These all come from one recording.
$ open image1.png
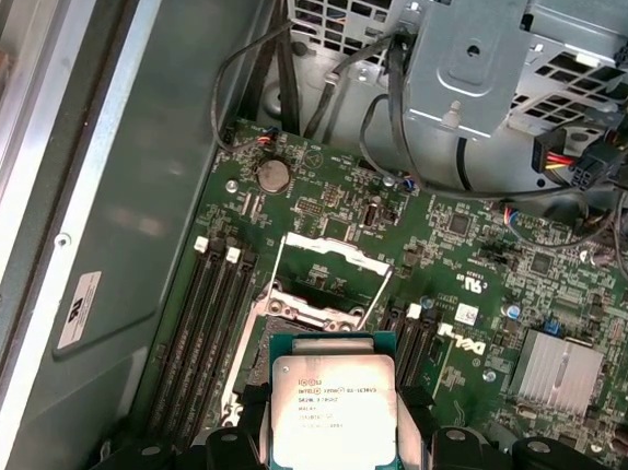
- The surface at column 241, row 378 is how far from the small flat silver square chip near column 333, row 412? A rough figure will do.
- 146 millimeters
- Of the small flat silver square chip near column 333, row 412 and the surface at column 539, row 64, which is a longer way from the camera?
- the surface at column 539, row 64
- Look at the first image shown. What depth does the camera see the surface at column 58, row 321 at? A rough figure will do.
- 154 millimeters
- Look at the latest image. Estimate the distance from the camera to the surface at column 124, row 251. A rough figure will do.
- 191 millimeters
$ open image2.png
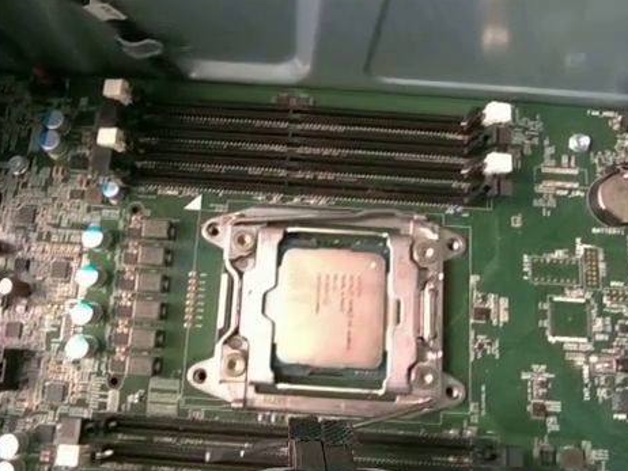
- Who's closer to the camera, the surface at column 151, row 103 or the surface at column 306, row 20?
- the surface at column 306, row 20
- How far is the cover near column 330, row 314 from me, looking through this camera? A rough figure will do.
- 198 millimeters
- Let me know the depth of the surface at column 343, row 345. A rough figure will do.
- 196 millimeters
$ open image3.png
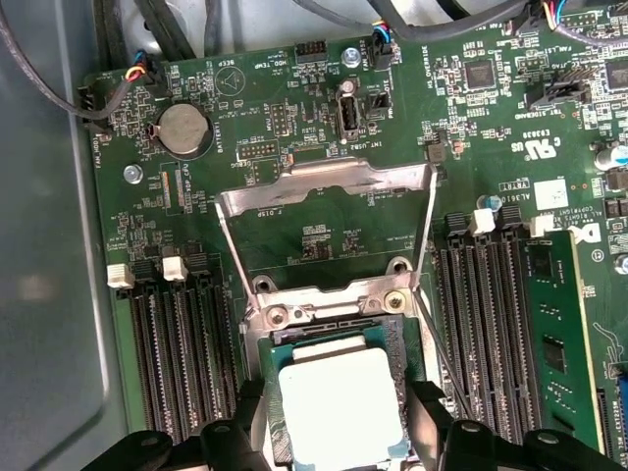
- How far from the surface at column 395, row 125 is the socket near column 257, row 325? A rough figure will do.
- 98 millimeters
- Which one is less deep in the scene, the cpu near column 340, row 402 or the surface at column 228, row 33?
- the cpu near column 340, row 402
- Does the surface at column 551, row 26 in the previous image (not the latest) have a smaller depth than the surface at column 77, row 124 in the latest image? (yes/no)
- no
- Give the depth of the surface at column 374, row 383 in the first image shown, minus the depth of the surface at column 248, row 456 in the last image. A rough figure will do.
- 56 millimeters
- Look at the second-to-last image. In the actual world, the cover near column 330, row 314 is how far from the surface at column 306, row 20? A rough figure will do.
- 104 millimeters
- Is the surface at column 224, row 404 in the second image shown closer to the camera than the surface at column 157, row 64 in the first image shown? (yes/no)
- no
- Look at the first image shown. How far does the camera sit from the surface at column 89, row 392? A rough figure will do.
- 215 millimeters
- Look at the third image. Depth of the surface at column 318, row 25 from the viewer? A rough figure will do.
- 173 millimeters
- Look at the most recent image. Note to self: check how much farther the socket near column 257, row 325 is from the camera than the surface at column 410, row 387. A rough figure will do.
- 20 millimeters
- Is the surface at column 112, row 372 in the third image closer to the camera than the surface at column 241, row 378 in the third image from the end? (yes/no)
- yes
